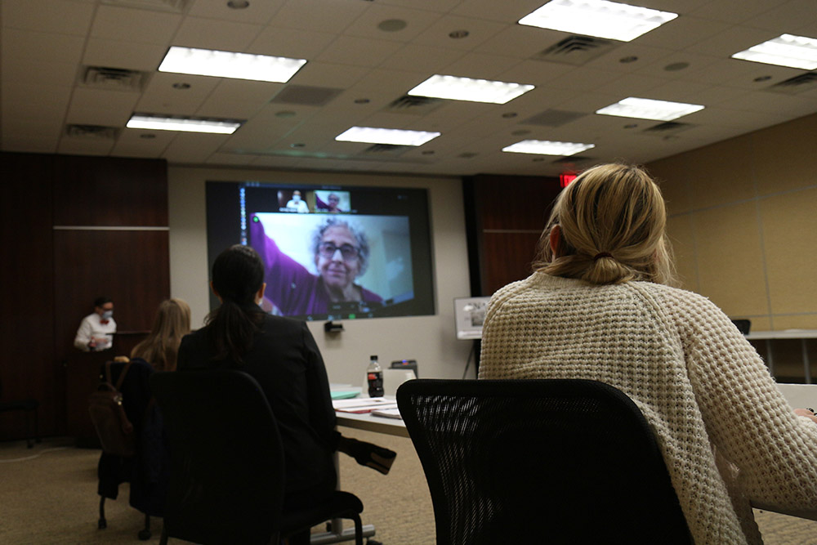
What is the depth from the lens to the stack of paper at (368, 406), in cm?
298.6
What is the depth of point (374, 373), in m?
3.396
